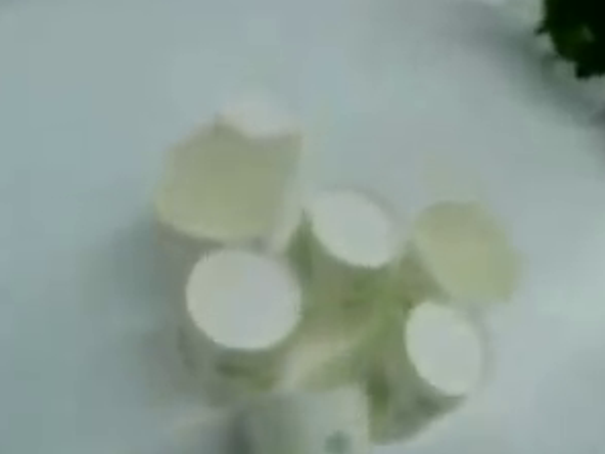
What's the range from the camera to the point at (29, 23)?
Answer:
Looks like 405 millimetres.
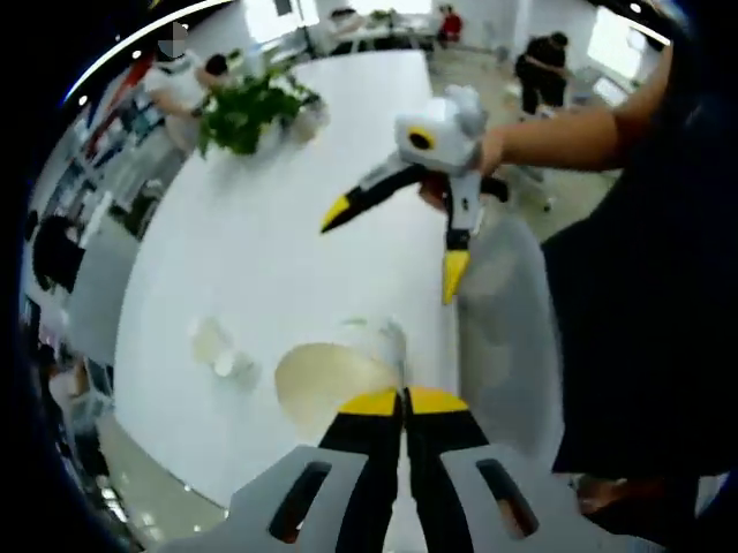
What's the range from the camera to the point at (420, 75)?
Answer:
Looks like 876 millimetres.
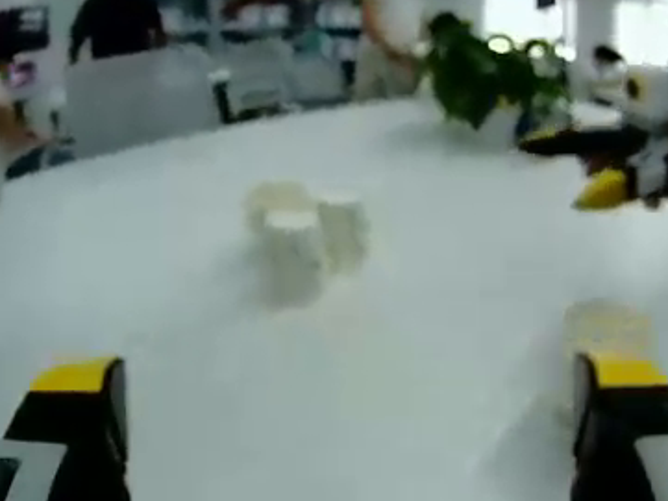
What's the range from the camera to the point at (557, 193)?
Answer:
Looks like 626 millimetres.
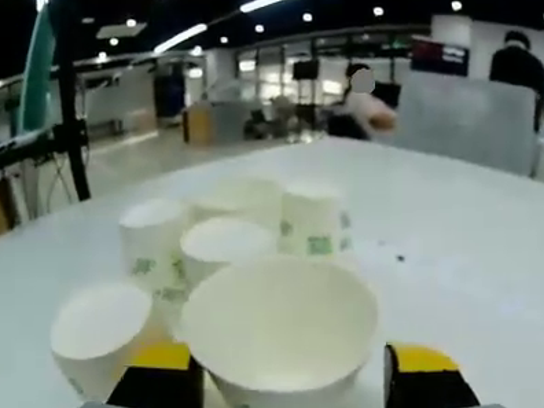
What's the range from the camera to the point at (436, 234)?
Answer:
Looks like 310 millimetres.
